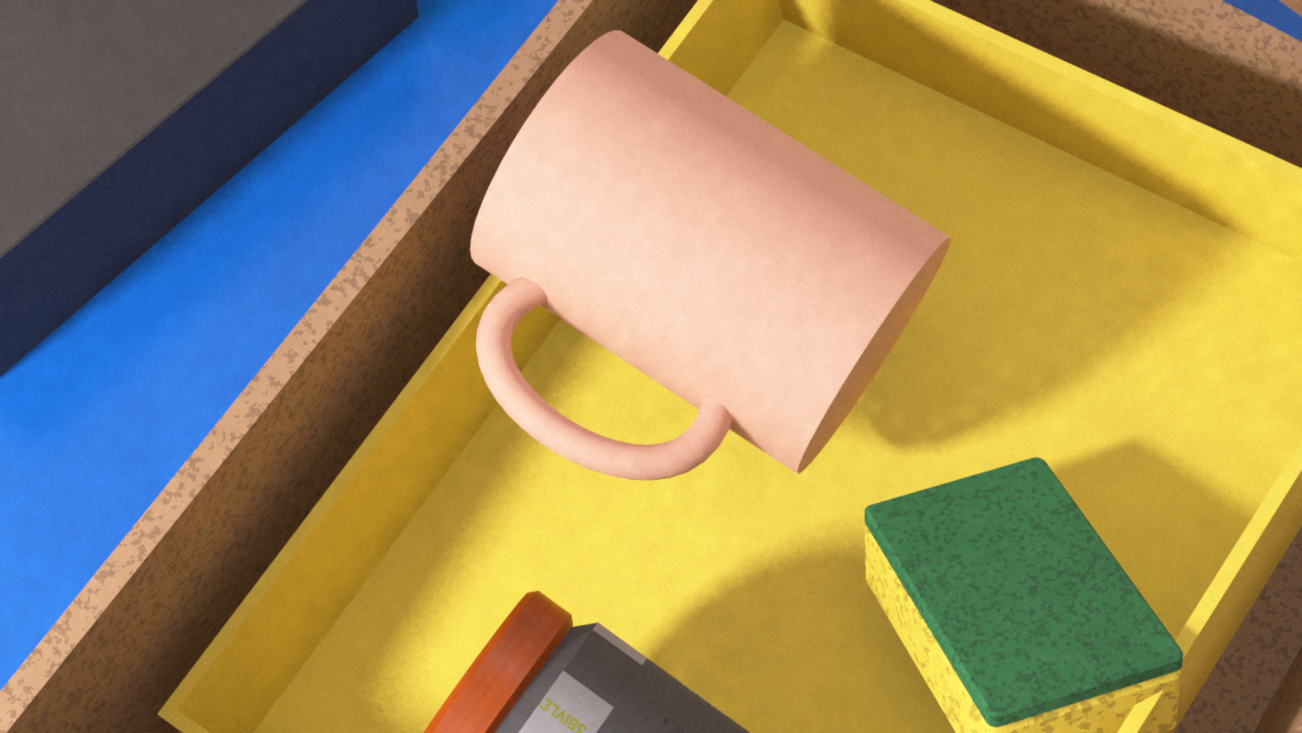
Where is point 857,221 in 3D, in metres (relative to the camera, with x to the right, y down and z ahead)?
(0.057, -0.040, 0.633)

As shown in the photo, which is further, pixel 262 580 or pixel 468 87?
pixel 468 87

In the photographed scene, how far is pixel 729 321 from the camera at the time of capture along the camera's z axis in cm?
62.7

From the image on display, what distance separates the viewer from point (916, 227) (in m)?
0.641

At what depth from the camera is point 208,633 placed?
0.699 meters

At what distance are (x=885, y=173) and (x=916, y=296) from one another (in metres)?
0.084

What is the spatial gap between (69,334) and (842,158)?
26.9 centimetres

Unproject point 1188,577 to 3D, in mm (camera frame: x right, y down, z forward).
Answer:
(154, 60, 661)

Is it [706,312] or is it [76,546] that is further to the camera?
[76,546]

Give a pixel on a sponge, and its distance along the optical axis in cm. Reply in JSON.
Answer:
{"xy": [1017, 606], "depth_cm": 61.3}

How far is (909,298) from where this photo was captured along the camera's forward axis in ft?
2.128

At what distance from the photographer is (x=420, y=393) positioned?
0.690m

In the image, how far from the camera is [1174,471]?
2.217 feet

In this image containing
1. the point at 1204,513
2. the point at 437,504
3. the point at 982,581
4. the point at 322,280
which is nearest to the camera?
the point at 982,581

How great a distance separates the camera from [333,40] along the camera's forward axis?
80.4 cm

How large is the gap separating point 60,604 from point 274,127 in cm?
18.4

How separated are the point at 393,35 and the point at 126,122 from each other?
123 mm

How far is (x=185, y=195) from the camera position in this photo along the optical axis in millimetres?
795
